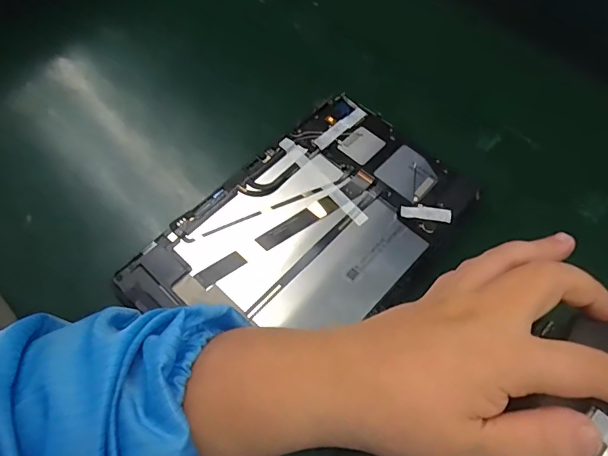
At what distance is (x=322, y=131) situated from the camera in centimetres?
36.1

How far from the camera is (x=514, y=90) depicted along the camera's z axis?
42.7 cm

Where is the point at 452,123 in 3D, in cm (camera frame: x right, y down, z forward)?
(12.8, -9.0, 38.6)

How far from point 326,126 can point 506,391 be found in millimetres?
246

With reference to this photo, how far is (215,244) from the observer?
0.31m

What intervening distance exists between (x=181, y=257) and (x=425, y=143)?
21.3cm

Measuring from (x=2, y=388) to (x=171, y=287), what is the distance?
113 millimetres

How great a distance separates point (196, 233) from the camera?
314 millimetres

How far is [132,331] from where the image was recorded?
21.1 cm

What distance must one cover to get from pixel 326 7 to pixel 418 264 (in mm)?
311

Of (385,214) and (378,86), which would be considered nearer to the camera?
(385,214)

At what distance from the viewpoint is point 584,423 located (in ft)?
0.56

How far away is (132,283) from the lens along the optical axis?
0.968 feet

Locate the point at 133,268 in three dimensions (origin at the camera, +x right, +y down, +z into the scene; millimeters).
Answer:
(-115, 27, 297)

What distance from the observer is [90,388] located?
190 millimetres

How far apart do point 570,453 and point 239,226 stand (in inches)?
8.88

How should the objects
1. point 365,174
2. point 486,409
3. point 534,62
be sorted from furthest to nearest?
point 534,62 → point 365,174 → point 486,409

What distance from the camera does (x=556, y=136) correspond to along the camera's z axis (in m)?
0.39

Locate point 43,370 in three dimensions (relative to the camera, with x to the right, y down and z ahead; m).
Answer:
(-0.123, 0.067, 0.207)

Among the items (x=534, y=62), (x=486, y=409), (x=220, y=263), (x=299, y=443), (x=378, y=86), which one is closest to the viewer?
(x=486, y=409)

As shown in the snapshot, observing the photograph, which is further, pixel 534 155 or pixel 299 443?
pixel 534 155

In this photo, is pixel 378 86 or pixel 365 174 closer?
pixel 365 174

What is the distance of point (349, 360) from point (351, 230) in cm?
14.0
